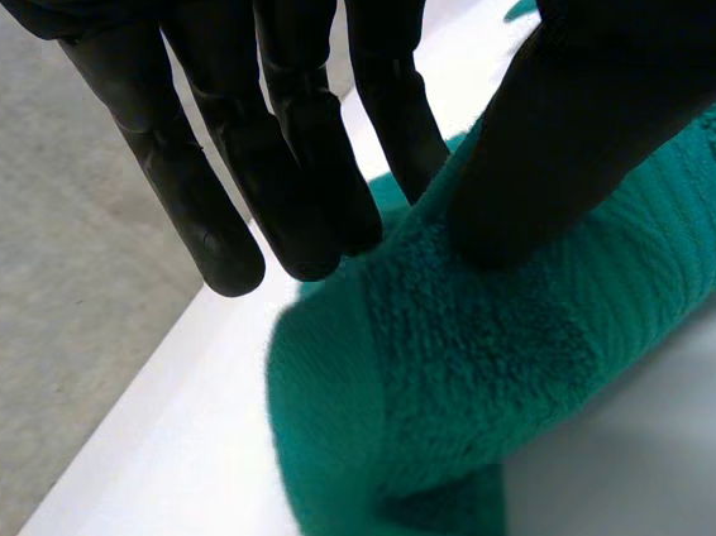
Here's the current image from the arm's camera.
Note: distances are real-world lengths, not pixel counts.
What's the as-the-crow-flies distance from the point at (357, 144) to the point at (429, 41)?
15.9 centimetres
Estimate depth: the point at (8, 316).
45.7 centimetres
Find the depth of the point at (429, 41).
52.6 centimetres
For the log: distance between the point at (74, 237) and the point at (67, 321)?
8.4 centimetres
